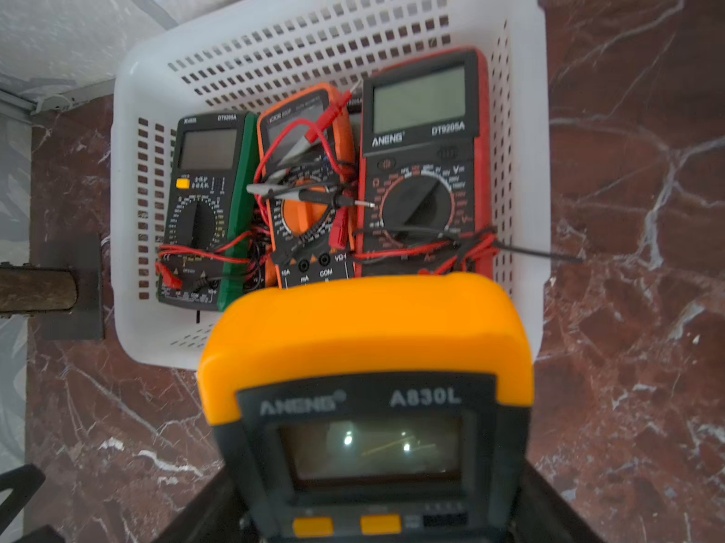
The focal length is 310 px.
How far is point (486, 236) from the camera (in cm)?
17.8
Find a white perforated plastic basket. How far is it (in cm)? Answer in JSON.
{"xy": [243, 56], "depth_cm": 27.2}
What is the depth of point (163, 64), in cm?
28.3
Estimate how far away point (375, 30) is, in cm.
24.2
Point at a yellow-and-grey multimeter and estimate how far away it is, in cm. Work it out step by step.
Position in the image: (363, 383)
Edge pixels: (205, 413), (528, 413)
Size in the image = 528 - 205 = 323 px
Actual size: about 6.0 cm
Distance from the camera = focal length * actual size / size in the image = 310 * 6.0 / 323 = 5.8 cm
